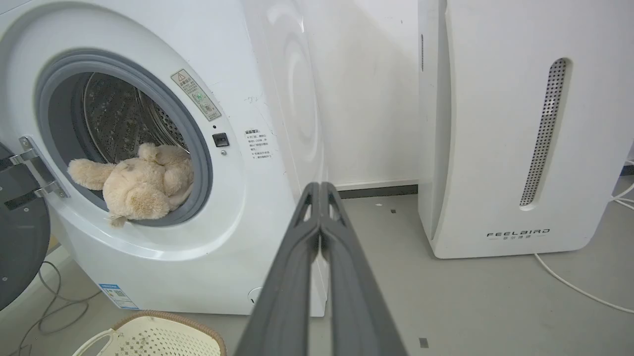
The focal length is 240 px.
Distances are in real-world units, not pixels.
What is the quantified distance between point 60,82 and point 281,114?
1.207 feet

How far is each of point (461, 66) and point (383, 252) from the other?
0.539 metres

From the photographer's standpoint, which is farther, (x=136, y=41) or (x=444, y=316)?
(x=444, y=316)

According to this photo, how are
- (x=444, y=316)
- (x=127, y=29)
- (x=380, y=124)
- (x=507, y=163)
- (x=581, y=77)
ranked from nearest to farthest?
(x=127, y=29) → (x=581, y=77) → (x=507, y=163) → (x=444, y=316) → (x=380, y=124)

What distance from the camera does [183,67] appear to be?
34.1 centimetres

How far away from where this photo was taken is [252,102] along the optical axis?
33.5cm

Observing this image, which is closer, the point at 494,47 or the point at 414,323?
the point at 494,47

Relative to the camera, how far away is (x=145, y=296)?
62.6cm

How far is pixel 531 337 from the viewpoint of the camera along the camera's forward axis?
46.5cm

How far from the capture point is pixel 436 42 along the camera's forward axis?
17.59 inches

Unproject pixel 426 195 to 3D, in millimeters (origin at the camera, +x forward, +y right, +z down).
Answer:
(677, 309, 57)

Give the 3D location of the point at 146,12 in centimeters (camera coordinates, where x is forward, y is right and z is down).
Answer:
(29.5, -21.1, -20.4)

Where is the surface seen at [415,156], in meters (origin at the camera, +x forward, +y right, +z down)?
(0.877, 0.362, -0.066)

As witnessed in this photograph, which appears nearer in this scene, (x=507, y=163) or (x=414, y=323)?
(x=507, y=163)

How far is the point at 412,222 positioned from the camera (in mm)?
823

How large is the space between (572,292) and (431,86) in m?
0.568

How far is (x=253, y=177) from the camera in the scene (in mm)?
393

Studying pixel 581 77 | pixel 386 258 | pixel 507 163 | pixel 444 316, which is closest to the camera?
pixel 581 77

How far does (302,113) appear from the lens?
554 millimetres

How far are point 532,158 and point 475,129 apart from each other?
0.145 meters

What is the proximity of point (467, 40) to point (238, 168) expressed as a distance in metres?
0.440

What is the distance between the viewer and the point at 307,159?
557 millimetres

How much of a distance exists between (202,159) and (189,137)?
0.043m
